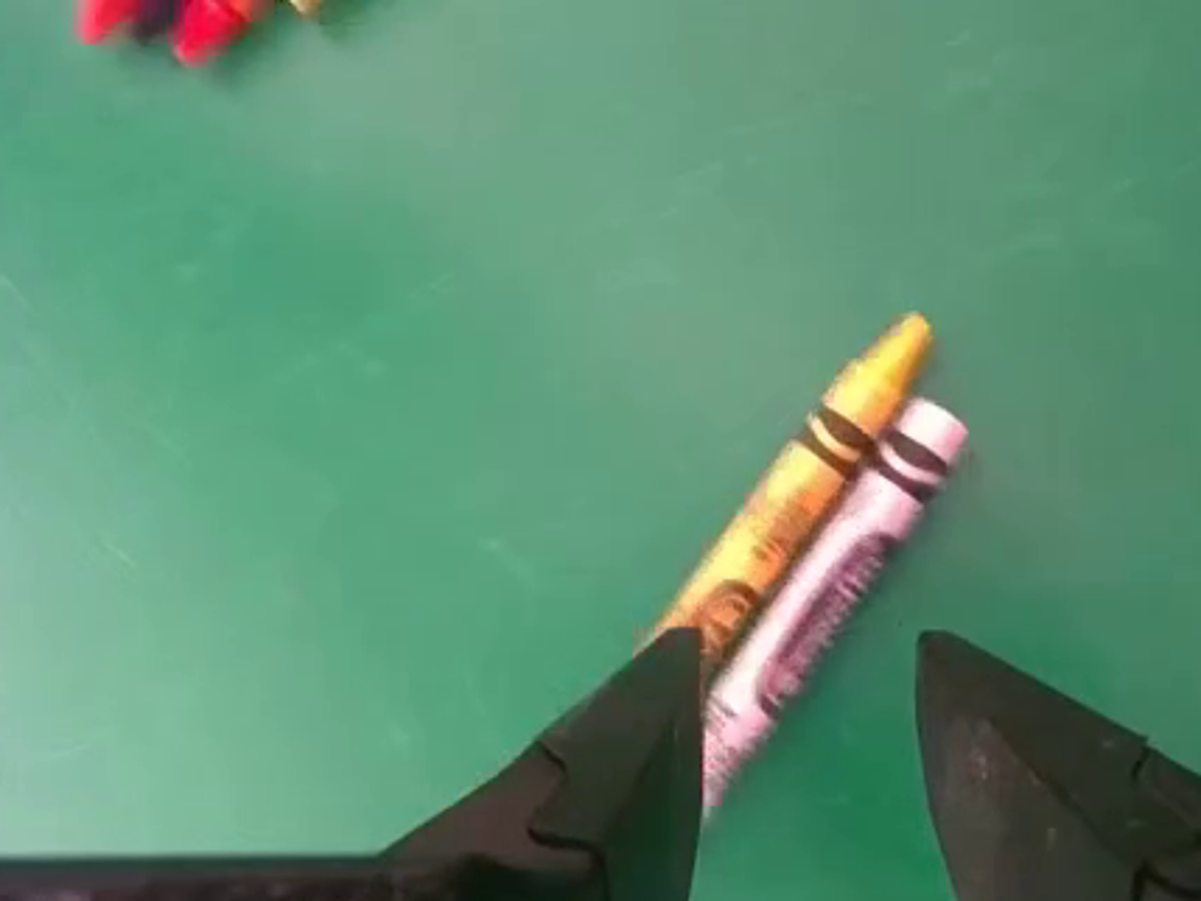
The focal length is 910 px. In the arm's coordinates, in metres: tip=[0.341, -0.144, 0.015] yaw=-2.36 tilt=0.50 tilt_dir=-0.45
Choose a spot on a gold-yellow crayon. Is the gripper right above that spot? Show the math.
Gold-yellow crayon: at (799, 488)
Where the gripper would land: (824, 664)
Gap right in the image ≈ -0.004 m
Gap up in the image ≈ 0.023 m
Image right, in the arm's axes = (cos(yaw), sin(yaw)) = (cos(-2.36), sin(-2.36)) = (-0.710, -0.704)
Image up, in the arm's axes = (-sin(yaw), cos(yaw)) = (0.704, -0.710)
Move = gap right × image right + gap up × image up = -0.004 × (-0.710, -0.704) + 0.023 × (0.704, -0.710) = (0.019, -0.014) m
Goal = tip + move = (0.341, -0.144) + (0.019, -0.014) = (0.360, -0.158) m
Length of the move = √(0.019² + (-0.014)²) = 0.024 m
Lined up (within 0.02 m)? 0.024 ≥ 0.02, so no
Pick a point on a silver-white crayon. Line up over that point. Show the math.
Silver-white crayon: at (869, 527)
Where the gripper would land: (824, 664)
Gap right in the image ≈ 0.006 m
Gap up in the image ≈ 0.018 m
Image right, in the arm's axes = (cos(yaw), sin(yaw)) = (cos(-2.36), sin(-2.36)) = (-0.710, -0.704)
Image up, in the arm's axes = (-sin(yaw), cos(yaw)) = (0.704, -0.710)
Move = gap right × image right + gap up × image up = 0.006 × (-0.710, -0.704) + 0.018 × (0.704, -0.710) = (0.008, -0.017) m
Goal = tip + move = (0.341, -0.144) + (0.008, -0.017) = (0.349, -0.161) m
Length of the move = √(0.008² + (-0.017)²) = 0.019 m
Lined up already (within 0.02 m)? 0.019 < 0.02, so yes
